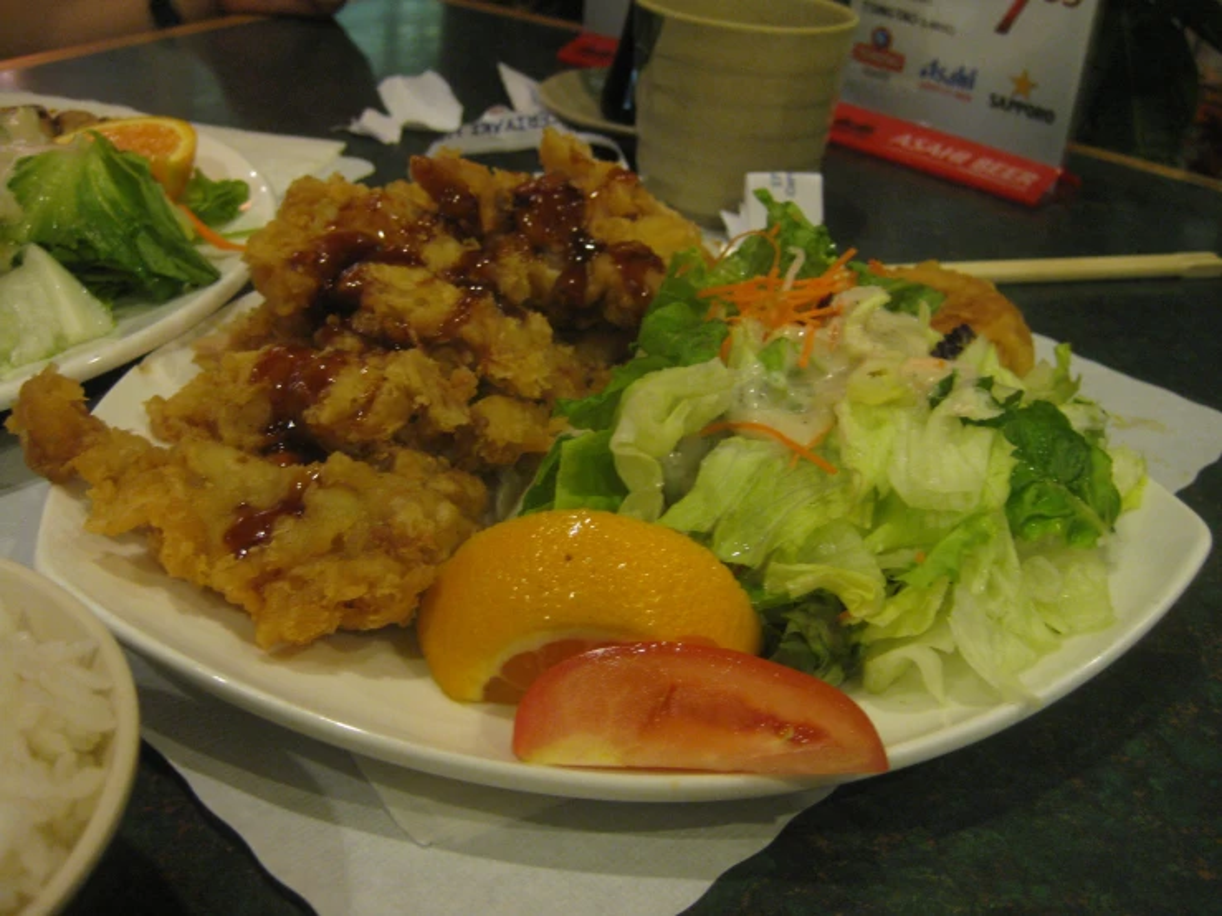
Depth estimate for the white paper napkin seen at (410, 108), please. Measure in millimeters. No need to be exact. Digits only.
606
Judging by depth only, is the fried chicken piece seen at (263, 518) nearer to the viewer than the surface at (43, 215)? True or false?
true
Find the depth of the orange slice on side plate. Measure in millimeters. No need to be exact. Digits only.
463
